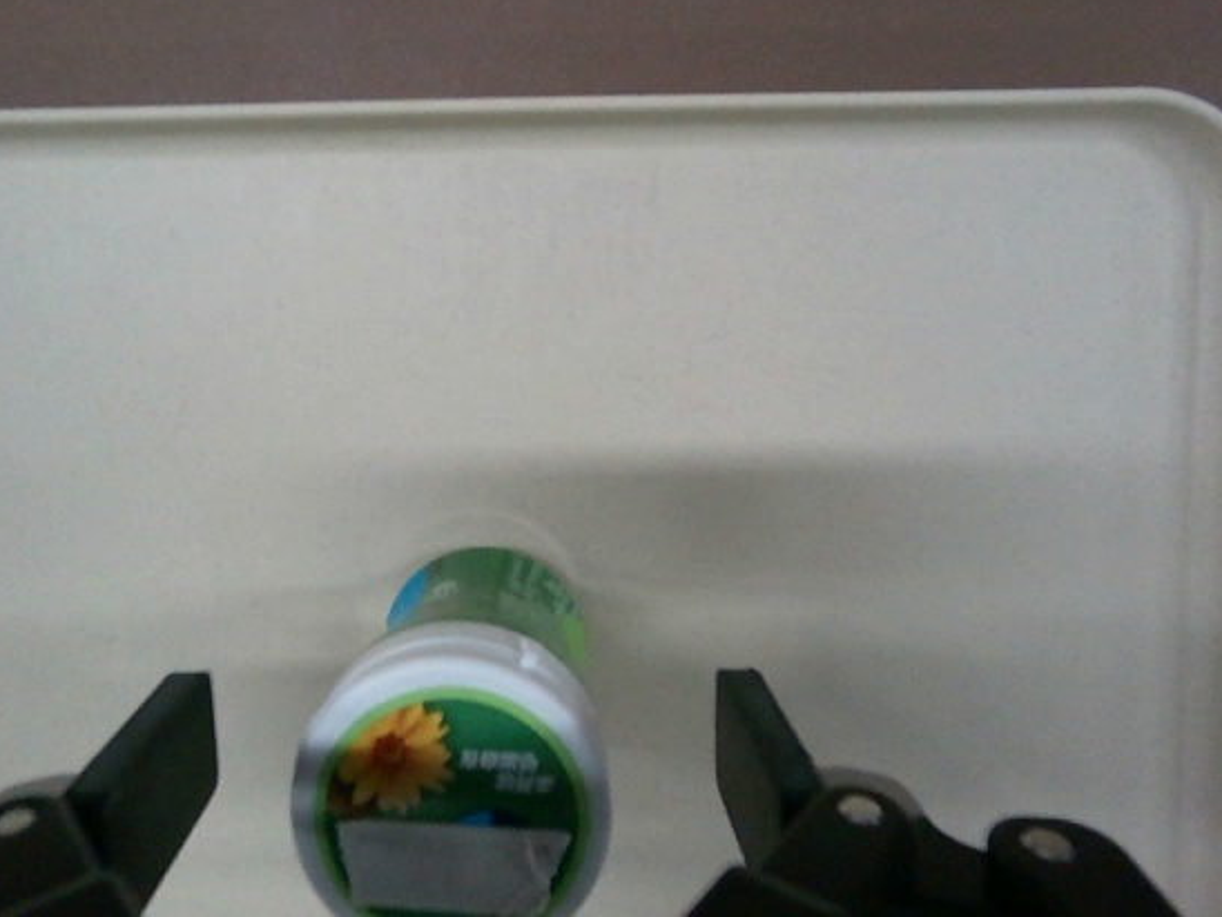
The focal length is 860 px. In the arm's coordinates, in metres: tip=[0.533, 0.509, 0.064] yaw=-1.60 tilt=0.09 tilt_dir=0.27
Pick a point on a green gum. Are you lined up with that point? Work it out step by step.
Green gum: pixel (458, 761)
Going straight down, the gripper lands at: (469, 677)
Error right in the picture: about -0.001 m
Error up in the picture: about -0.009 m
Picture right, in the arm's axes = (cos(yaw), sin(yaw)) = (cos(-1.60), sin(-1.60)) = (-0.029, -1.000)
Picture up, in the arm's axes = (-sin(yaw), cos(yaw)) = (1.000, -0.029)
Move = error right * picture right + error up * picture up = -0.001 * (-0.029, -1.000) + (-0.009) * (1.000, -0.029) = (-0.009, 0.001) m
New position = tip + move = (0.533, 0.509) + (-0.009, 0.001) = (0.524, 0.510) m
Length of the move = sqrt((-0.009)^2 + 0.001^2) = 0.009 m
Lined up (within 0.02 m)? 0.009 < 0.02, so yes
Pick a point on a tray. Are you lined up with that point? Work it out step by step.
Tray: pixel (513, 293)
Going straight down, the gripper lands at: (469, 677)
Error right in the picture: about 0.007 m
Error up in the picture: about 0.074 m
Picture right, in the arm's axes = (cos(yaw), sin(yaw)) = (cos(-1.60), sin(-1.60)) = (-0.029, -1.000)
Picture up, in the arm's axes = (-sin(yaw), cos(yaw)) = (1.000, -0.029)
Move = error right * picture right + error up * picture up = 0.007 * (-0.029, -1.000) + 0.074 * (1.000, -0.029) = (0.074, -0.009) m
New position = tip + move = (0.533, 0.509) + (0.074, -0.009) = (0.607, 0.500) m
Length of the move = sqrt(0.074^2 + (-0.009)^2) = 0.075 m
Lined up (within 0.02 m)? 0.075 >= 0.02, so no
